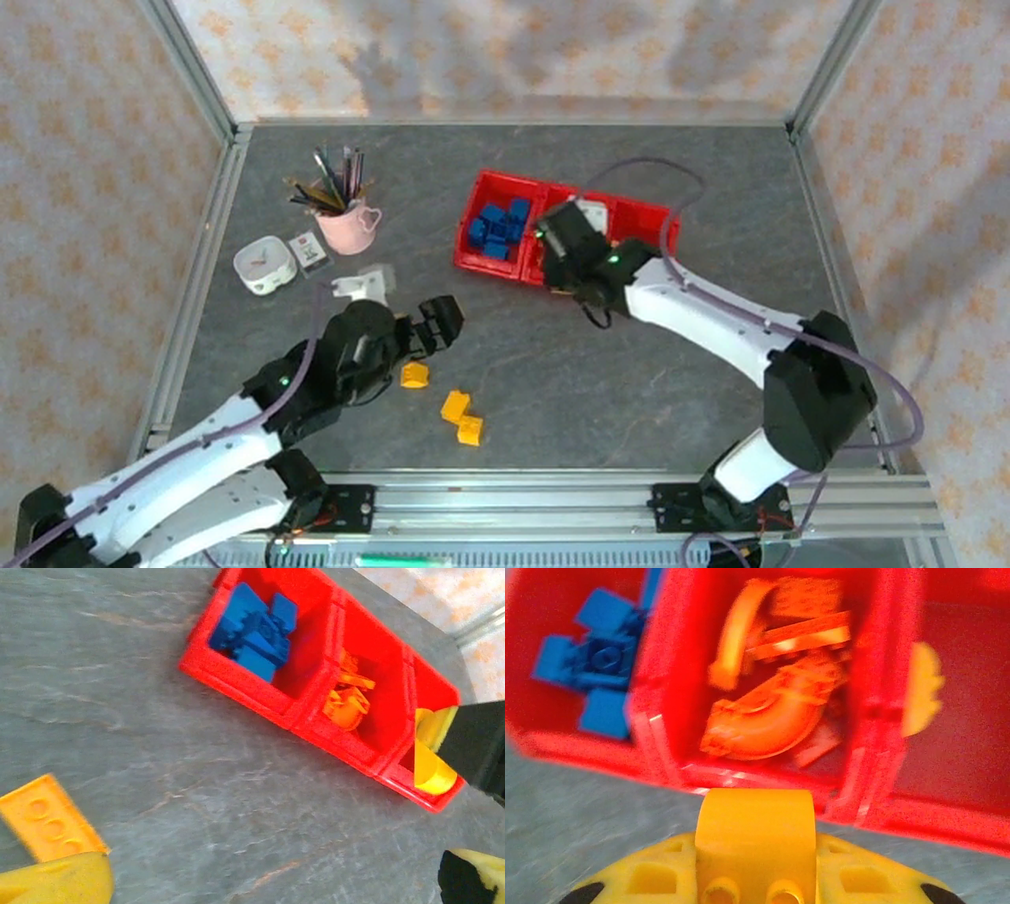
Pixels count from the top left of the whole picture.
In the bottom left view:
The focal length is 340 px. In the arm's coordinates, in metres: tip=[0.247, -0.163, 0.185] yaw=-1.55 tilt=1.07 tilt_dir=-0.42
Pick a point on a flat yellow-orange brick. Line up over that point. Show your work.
Flat yellow-orange brick: at (51, 821)
Where the gripper would land: (114, 891)
Error right in the picture ≈ -0.047 m
Error up in the picture ≈ 0.039 m
Picture right, in the arm's axes = (cos(yaw), sin(yaw)) = (cos(-1.55), sin(-1.55)) = (0.021, -1.000)
Picture up, in the arm's axes = (-sin(yaw), cos(yaw)) = (1.000, 0.021)
Move = error right × picture right + error up × picture up = -0.047 × (0.021, -1.000) + 0.039 × (1.000, 0.021) = (0.038, 0.048) m
Goal = tip + move = (0.247, -0.163) + (0.038, 0.048) = (0.285, -0.115) m
Distance to move = √(0.038² + 0.048²) = 0.061 m
Lined up before the move (within 0.02 m)? 0.061 ≥ 0.02, so no
